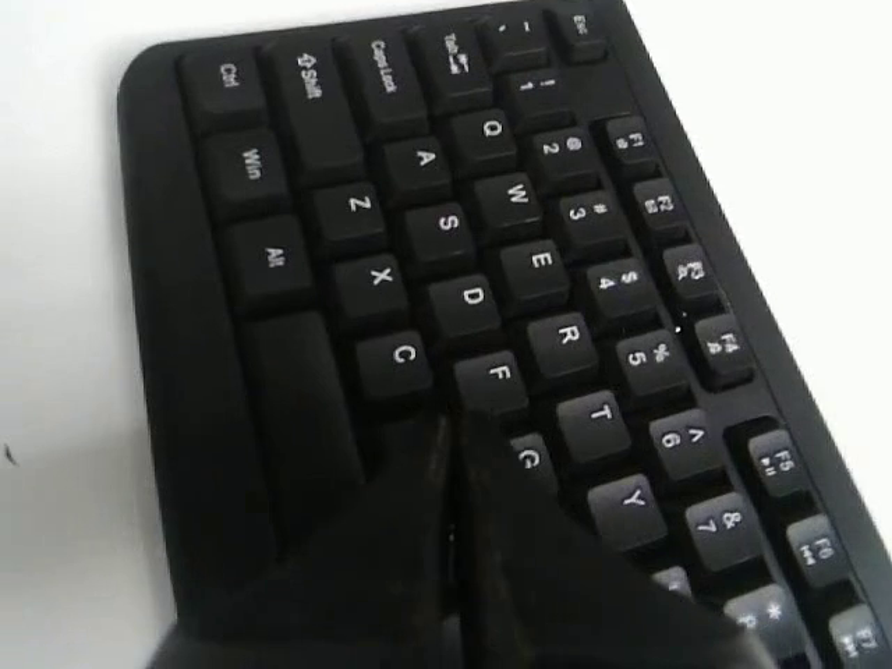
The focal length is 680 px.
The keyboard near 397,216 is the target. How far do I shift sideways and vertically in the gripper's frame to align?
Left: 0.012 m and up: 0.037 m.

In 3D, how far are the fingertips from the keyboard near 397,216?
About 0.069 m.

